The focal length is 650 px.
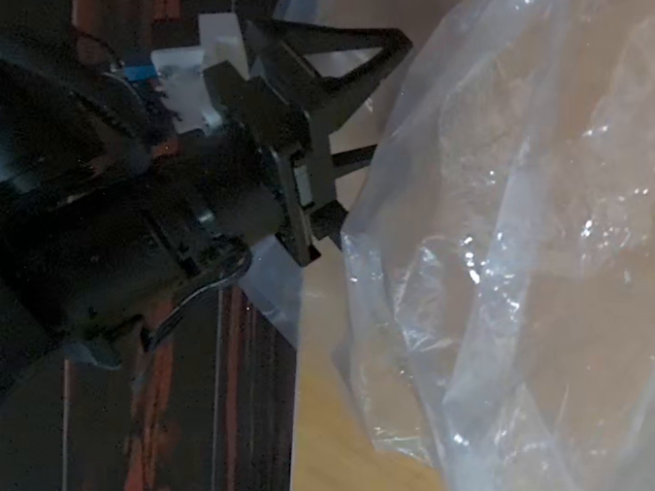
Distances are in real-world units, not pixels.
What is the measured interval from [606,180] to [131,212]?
0.219m

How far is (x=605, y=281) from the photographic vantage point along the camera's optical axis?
0.292 metres

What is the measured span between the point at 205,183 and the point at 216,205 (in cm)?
1.1

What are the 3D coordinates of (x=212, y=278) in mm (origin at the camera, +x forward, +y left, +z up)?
(378, 52, -16)

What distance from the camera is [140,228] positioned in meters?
0.347

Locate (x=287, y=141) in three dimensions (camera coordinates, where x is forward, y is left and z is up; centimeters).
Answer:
(34.9, 1.5, 4.8)

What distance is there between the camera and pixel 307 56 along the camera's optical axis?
351 mm

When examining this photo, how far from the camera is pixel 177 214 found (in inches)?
13.82

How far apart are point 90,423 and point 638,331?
51.0cm

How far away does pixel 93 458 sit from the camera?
0.657 metres

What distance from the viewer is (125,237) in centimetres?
34.4

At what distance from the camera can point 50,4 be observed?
0.606 m

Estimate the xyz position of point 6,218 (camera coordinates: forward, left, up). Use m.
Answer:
(0.337, 0.124, 0.010)

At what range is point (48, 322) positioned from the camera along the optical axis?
333 millimetres

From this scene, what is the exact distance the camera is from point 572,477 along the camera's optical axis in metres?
0.305
